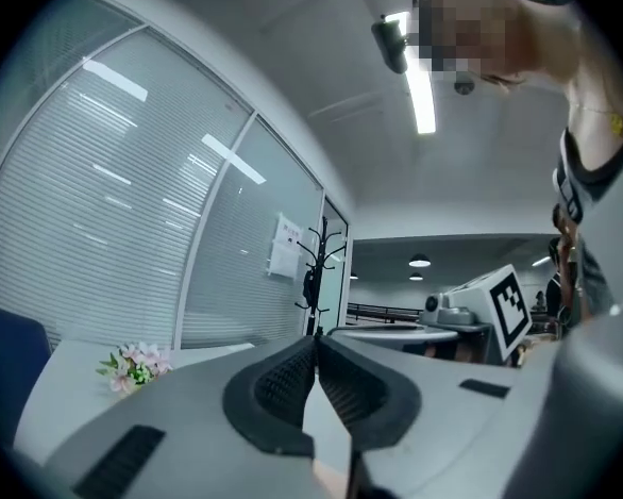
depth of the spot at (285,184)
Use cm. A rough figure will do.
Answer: About 128 centimeters.
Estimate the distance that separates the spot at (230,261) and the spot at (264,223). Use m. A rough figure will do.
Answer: About 0.36 meters.
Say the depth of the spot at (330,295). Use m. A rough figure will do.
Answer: About 2.00 meters.
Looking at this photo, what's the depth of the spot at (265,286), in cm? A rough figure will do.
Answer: About 108 centimeters.
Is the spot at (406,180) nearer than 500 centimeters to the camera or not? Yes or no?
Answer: Yes.
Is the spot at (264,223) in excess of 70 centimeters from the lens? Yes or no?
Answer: Yes.
